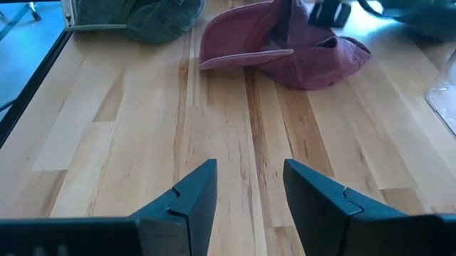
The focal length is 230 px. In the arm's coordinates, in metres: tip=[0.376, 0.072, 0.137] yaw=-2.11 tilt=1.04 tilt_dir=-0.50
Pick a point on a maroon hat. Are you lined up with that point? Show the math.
Maroon hat: at (260, 35)
Where the gripper would land if lowered vertically: (252, 242)
Offset right in the picture ≈ 0.030 m
Offset up in the picture ≈ 0.331 m
Picture right, in the arm's axes = (cos(yaw), sin(yaw)) = (cos(-2.11), sin(-2.11)) = (-0.513, -0.858)
Picture up, in the arm's axes = (-sin(yaw), cos(yaw)) = (0.858, -0.513)
Move = offset right · picture right + offset up · picture up = 0.030 · (-0.513, -0.858) + 0.331 · (0.858, -0.513) = (0.269, -0.196) m
New position = tip + move = (0.376, 0.072) + (0.269, -0.196) = (0.645, -0.124) m
Distance to move = √(0.269² + (-0.196)²) = 0.333 m
Lined up (within 0.02 m)? 0.333 ≥ 0.02, so no
